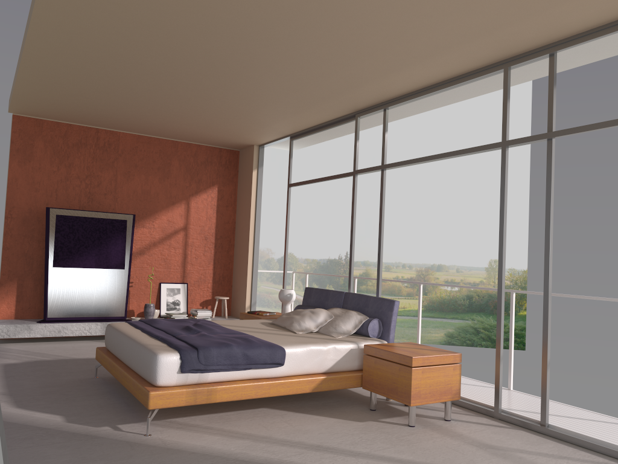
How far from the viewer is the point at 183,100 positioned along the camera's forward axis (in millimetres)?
6522

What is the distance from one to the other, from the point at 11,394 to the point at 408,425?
3.42 m

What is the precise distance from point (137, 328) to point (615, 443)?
407cm

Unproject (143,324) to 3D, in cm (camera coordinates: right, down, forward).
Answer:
(-165, 92, 532)

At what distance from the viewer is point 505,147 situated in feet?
15.5

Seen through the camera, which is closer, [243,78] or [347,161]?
[243,78]

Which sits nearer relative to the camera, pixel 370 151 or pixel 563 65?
pixel 563 65

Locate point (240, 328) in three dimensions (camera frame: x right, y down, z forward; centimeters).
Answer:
(-69, 97, 539)

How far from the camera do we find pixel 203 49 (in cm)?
487

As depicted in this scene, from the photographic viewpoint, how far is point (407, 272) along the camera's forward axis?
25068 mm

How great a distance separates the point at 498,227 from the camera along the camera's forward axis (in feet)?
80.9

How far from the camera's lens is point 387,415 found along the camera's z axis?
458 cm

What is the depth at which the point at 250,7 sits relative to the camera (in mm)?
4015

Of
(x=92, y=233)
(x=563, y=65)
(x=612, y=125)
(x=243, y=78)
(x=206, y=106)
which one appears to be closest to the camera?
(x=612, y=125)

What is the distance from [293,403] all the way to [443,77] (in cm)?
344

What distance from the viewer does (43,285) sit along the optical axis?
303 inches

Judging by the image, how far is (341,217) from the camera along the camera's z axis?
25.6m

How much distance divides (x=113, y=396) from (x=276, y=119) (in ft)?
13.4

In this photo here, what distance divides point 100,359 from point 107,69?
9.65ft

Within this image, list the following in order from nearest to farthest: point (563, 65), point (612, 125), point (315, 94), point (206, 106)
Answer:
1. point (612, 125)
2. point (563, 65)
3. point (315, 94)
4. point (206, 106)

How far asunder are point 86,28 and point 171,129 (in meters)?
3.57

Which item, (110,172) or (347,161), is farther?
(347,161)

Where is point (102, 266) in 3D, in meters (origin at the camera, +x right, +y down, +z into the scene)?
(-2.97, 0.50, 7.71)
